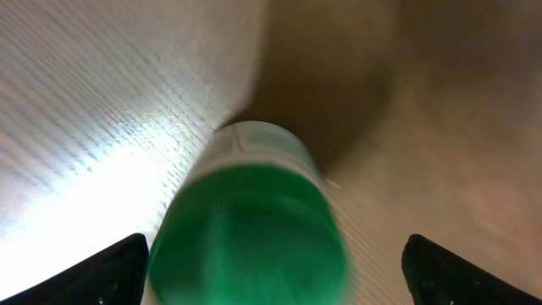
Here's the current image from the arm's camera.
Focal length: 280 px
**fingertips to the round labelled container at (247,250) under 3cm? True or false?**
true

